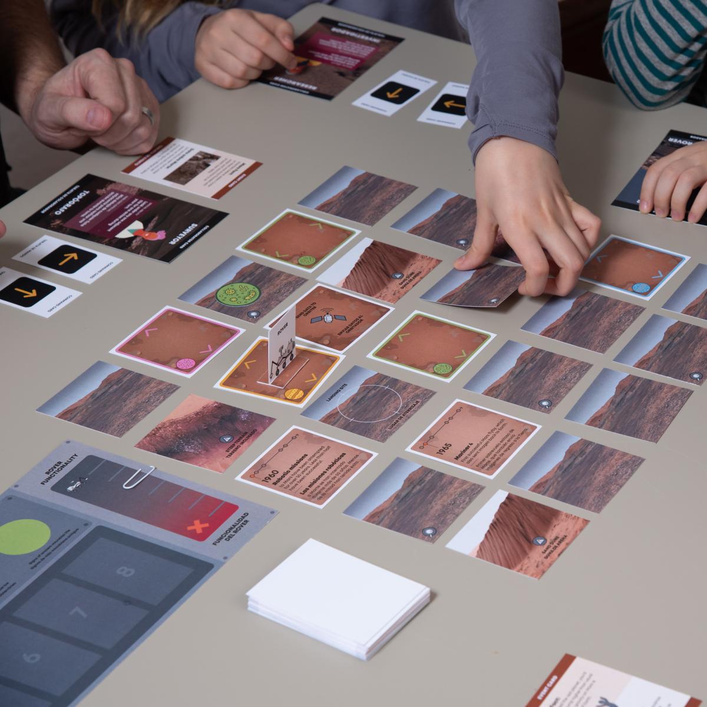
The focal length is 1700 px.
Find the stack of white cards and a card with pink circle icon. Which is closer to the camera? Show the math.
Stack of white cards: pixel (339, 598), depth ≈ 98.6 cm
Card with pink circle icon: pixel (177, 342), depth ≈ 115.8 cm
Depths: 98.6 < 115.8
Answer: stack of white cards
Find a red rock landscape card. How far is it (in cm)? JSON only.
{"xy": [518, 534], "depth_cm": 102.5}
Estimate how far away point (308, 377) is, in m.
1.13
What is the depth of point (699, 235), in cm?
124.9
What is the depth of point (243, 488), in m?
1.06
